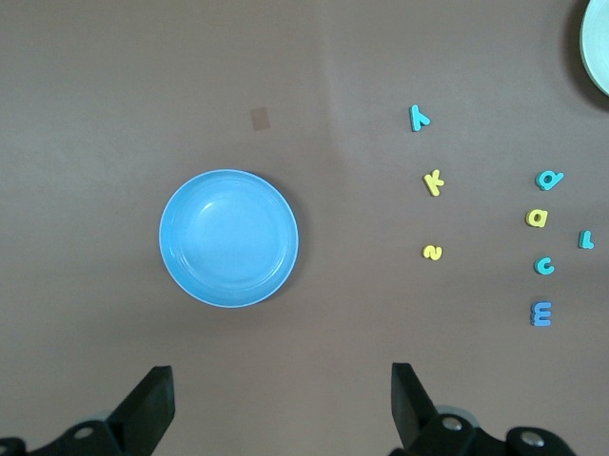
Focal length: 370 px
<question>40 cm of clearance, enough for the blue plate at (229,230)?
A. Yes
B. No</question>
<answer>A.</answer>
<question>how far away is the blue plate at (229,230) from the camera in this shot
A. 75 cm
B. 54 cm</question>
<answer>B.</answer>
